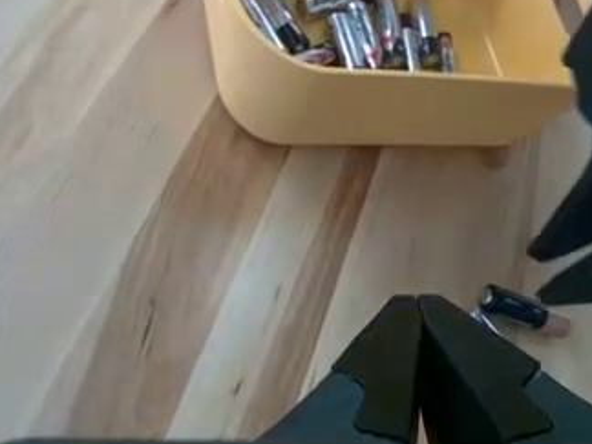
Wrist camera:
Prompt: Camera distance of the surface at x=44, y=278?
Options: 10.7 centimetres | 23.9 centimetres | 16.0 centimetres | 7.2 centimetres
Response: 23.9 centimetres

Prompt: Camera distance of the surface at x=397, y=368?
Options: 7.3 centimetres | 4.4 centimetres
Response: 7.3 centimetres

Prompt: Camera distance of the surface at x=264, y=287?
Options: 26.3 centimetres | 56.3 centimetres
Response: 26.3 centimetres

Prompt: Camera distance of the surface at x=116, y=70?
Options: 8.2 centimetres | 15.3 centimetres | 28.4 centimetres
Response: 28.4 centimetres

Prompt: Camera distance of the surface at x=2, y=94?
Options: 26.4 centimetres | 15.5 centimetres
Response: 26.4 centimetres

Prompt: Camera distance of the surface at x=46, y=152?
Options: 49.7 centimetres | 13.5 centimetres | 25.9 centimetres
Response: 25.9 centimetres

